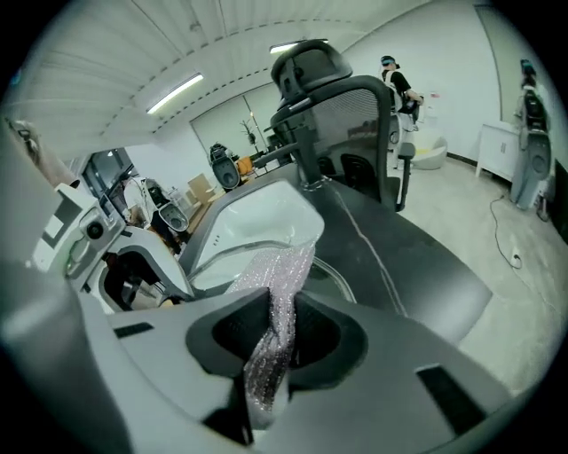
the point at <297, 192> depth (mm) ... 358
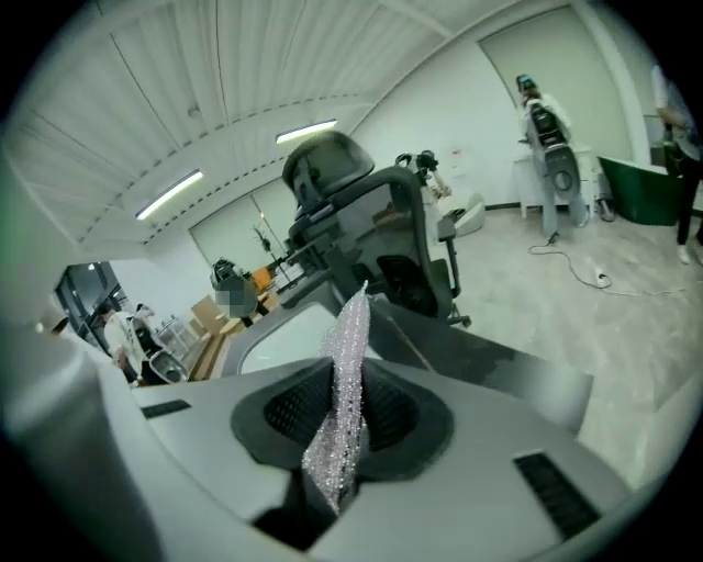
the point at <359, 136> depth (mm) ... 3157
